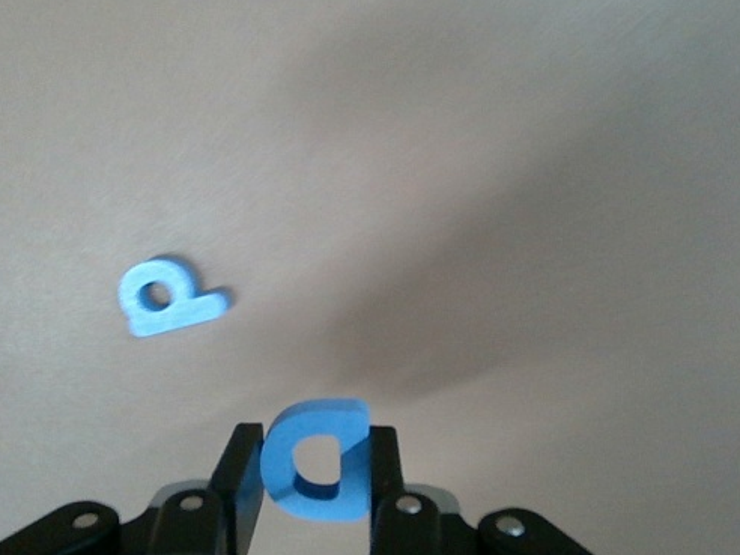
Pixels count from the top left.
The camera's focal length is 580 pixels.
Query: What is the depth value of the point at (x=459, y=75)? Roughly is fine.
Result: 7 in
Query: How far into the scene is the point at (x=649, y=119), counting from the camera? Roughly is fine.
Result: 8 in
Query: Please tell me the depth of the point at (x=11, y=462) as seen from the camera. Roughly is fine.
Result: 8 in
